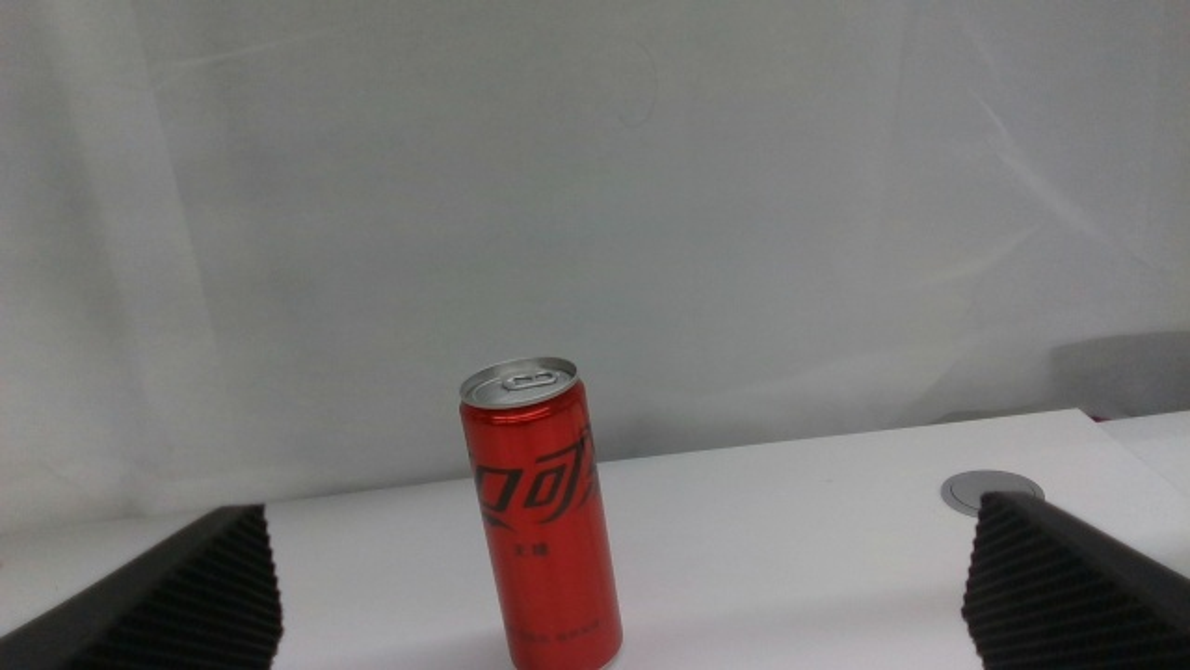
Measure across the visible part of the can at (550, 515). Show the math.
Physical span ≈ 5.2 cm
Endpoints: (485, 525), (600, 508)
Span in pixels = √((600 − 485)² + (525 − 508)²) = 116 px
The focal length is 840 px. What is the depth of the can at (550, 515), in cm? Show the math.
Distance = focal length × physical span ÷ span in pixels = 840 × 5.2 ÷ 116 = 37.7 cm
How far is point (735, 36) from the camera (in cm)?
54.0
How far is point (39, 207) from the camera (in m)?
0.55
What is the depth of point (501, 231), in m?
0.57
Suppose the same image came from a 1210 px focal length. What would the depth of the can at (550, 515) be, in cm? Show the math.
Distance = focal length × physical span ÷ span in pixels = 1210 × 5.2 ÷ 116 = 54.2 cm
